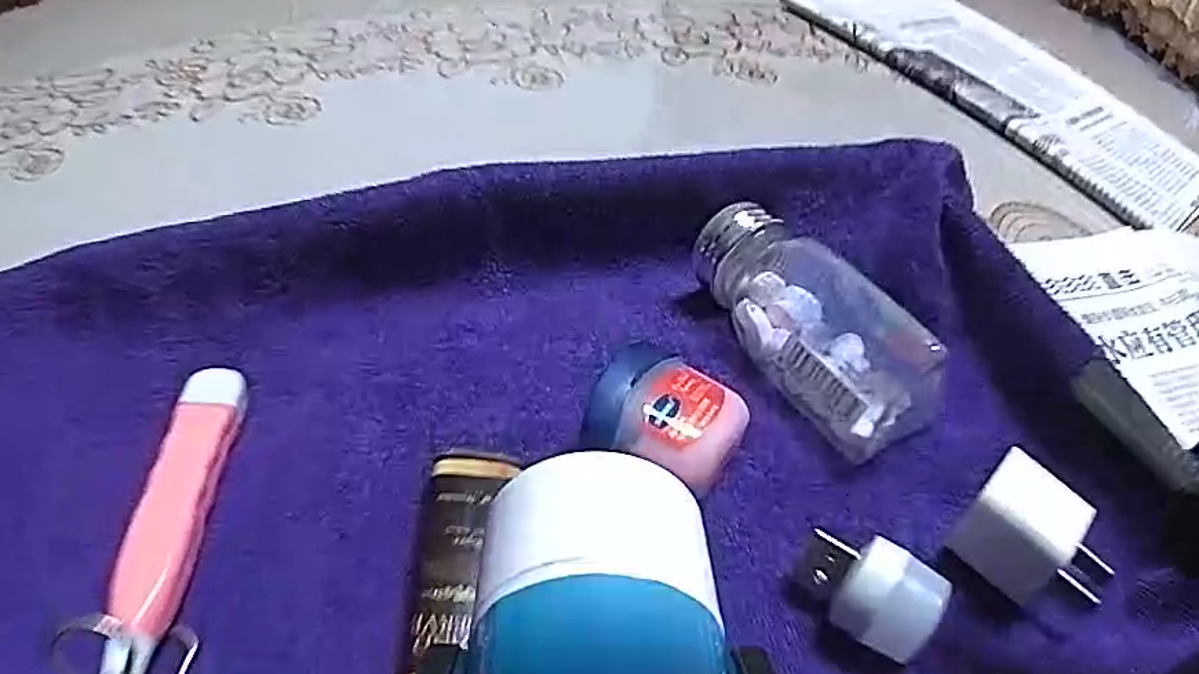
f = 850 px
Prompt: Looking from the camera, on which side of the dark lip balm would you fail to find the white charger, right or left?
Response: Left

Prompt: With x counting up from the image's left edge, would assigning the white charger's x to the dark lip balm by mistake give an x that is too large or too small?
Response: Too large

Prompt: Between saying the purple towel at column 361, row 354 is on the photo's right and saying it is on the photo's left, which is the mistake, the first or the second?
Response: The first

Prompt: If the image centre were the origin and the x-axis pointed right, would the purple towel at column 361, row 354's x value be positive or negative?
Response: Negative

